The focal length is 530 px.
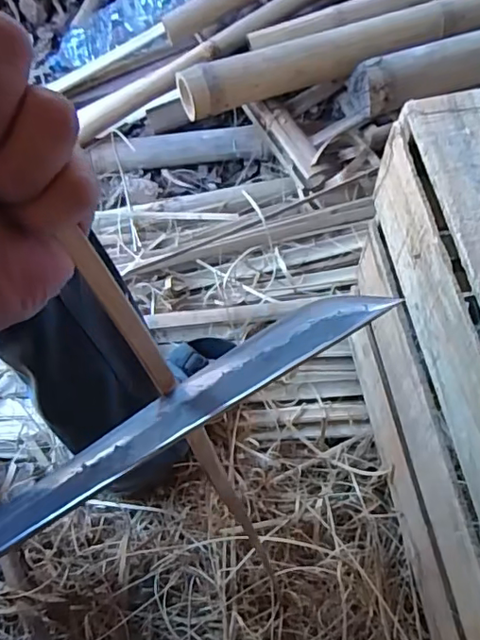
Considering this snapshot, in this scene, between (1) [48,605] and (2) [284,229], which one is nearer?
(1) [48,605]

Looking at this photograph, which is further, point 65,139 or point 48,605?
point 48,605

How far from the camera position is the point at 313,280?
0.85 meters

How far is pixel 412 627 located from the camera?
1.892 feet

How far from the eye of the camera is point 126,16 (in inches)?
46.59

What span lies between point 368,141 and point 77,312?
60.2cm

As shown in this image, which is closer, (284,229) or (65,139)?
(65,139)

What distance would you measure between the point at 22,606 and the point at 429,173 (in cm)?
63.8

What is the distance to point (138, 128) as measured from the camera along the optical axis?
108.3 cm

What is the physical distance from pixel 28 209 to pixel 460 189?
363 millimetres

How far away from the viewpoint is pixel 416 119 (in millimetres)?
500

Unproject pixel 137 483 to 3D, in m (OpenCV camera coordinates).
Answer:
(-0.132, 0.221, 0.654)

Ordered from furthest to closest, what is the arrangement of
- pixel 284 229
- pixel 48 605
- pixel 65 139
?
1. pixel 284 229
2. pixel 48 605
3. pixel 65 139

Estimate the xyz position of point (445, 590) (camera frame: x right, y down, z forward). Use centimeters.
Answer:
(21.4, 28.9, 50.8)

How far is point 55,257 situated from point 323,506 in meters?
0.55

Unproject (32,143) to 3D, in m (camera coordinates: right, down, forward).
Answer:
(-0.066, -0.051, 0.183)

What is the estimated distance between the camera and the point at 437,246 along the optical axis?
455mm

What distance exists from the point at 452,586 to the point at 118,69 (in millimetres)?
1055

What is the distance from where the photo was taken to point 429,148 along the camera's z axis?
0.48 m

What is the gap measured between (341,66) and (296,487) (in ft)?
2.14

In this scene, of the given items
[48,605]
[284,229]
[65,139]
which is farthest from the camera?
[284,229]

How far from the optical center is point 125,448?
26.3 centimetres

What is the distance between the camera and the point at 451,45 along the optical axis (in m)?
0.91
